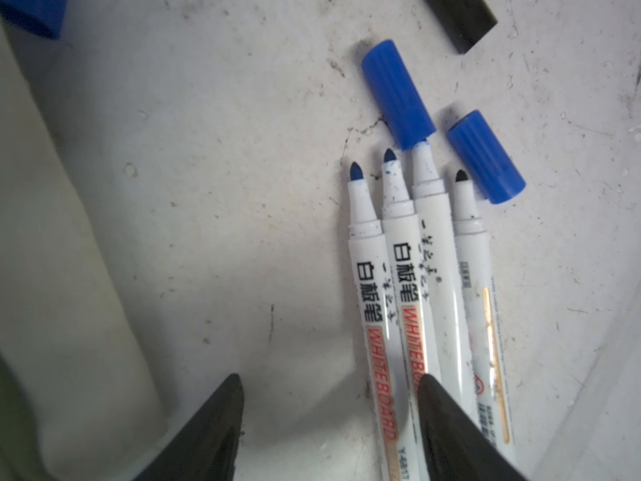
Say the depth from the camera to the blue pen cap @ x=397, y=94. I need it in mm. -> Looks like 92 millimetres.
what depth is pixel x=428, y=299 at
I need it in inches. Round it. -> Roughly 4 inches.
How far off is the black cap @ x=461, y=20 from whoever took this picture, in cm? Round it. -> Its depth is about 10 centimetres.
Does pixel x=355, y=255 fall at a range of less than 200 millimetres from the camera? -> yep
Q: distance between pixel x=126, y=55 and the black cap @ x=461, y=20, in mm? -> That's roughly 116 millimetres.
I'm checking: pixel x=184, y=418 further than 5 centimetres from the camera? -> yep
